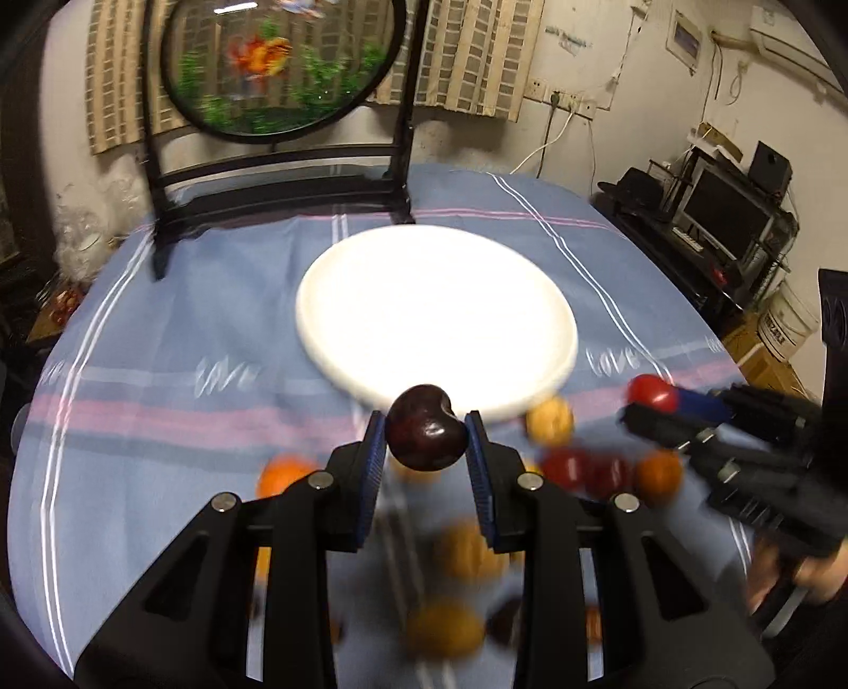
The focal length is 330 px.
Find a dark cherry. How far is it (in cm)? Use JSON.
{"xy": [425, 428], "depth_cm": 10.7}
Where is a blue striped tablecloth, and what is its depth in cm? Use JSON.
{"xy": [158, 329], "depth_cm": 25.0}
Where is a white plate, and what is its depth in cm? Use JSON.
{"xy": [339, 296], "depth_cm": 30.3}
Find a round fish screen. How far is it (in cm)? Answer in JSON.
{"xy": [276, 191], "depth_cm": 37.1}
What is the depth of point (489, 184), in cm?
55.3
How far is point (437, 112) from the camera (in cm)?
88.3
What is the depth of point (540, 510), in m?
0.065
